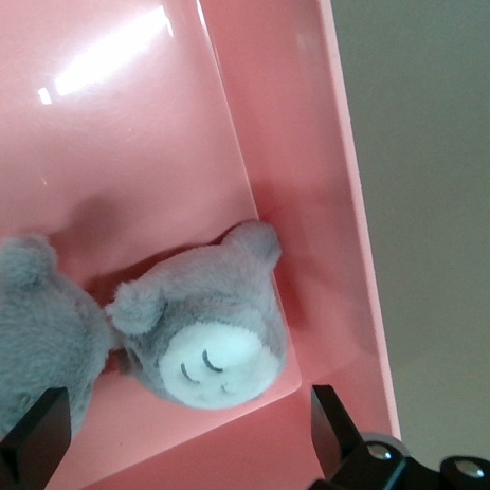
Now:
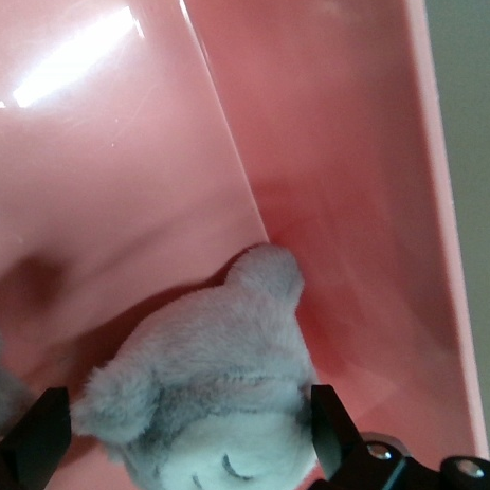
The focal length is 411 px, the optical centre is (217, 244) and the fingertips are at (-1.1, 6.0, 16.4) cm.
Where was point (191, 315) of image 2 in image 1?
[191, 259]
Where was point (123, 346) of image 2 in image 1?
[143, 278]
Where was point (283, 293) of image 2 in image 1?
[262, 255]
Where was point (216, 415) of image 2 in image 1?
[201, 321]
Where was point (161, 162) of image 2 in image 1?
[181, 150]
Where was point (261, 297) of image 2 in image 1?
[245, 254]
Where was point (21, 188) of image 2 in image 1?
[75, 158]
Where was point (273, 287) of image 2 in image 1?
[256, 250]
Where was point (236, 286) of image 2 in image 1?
[227, 246]
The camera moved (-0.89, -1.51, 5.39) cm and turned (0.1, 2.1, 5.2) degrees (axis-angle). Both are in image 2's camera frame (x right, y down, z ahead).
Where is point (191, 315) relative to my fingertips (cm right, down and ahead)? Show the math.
Match in image 1: (191, 259)
Lens distortion: small
Corrected for the turn = (191, 259) rotated by (-0.1, -2.1, -5.2) degrees = (177, 263)
Disparity in y = 263 − 315 = -52 px
Pixels from centre = 263 − 244 = 19 px
Depth = (focal length × move down − pixels from centre × move ahead) ÷ disparity = (411 × (-1.51) − 19 × 5.39) ÷ (-52) = (-620.61 − 102.41) ÷ (-52) = -723.02 ÷ (-52) = 13.9 cm
Right of the camera = (x − centre x) × depth ÷ focal length = (191 − 217) × 13.9 ÷ 411 = -0.9 cm
Down from the camera = (y − centre y) × depth ÷ focal length = (315 − 244) × 13.9 ÷ 411 = 2.4 cm
From the fingertips = (right, down, depth) − fingertips = (-0.9, 2.4, 13.9) − (-1.1, 6.0, 16.4) = (0.2, -3.6, -2.5) cm
Would the fingertips close on that exact spot? no
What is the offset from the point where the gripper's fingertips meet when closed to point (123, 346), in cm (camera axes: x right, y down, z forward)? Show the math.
Match in image 1: (143, 278)
Lens distortion: small
Corrected for the turn = (143, 278) rotated by (-0.1, -2.1, -5.2) degrees = (131, 286)
Disparity in y = 286 − 346 = -60 px
Pixels from centre = 286 − 244 = 42 px
Depth = (focal length × move down − pixels from centre × move ahead) ÷ disparity = (411 × (-1.51) − 42 × 5.39) ÷ (-60) = (-620.61 − 226.38) ÷ (-60) = -846.99 ÷ (-60) = 14.1 cm
Right of the camera = (x − centre x) × depth ÷ focal length = (123 − 217) × 14.1 ÷ 411 = -3.2 cm
Down from the camera = (y − centre y) × depth ÷ focal length = (346 − 244) × 14.1 ÷ 411 = 3.5 cm
From the fingertips = (right, down, depth) − fingertips = (-3.2, 3.5, 14.1) − (-1.1, 6.0, 16.4) = (-2.1, -2.5, -2.3) cm
Would the fingertips close on that exact spot? no
